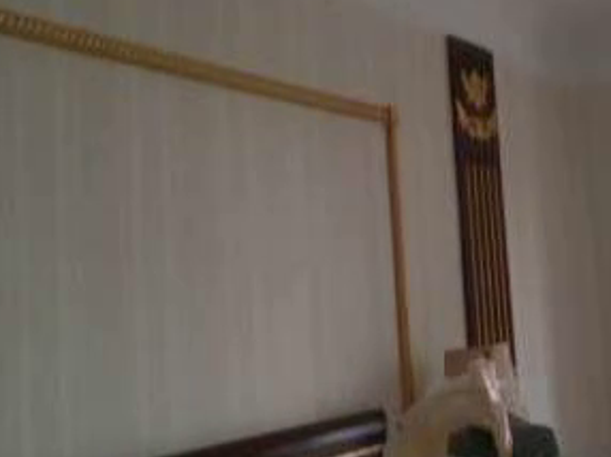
Q1. When you look at this picture and think about how far things are from the camera, which would you say is nearer, the point at [131, 421] or the point at [233, 139]?
A1. The point at [131, 421].

Q2. Less than 2 m between the lens and the point at [41, 451]?
A2. Yes.

Q3. Of the point at [518, 52] and the point at [276, 368], which lies nearer to the camera?
A3. The point at [276, 368].

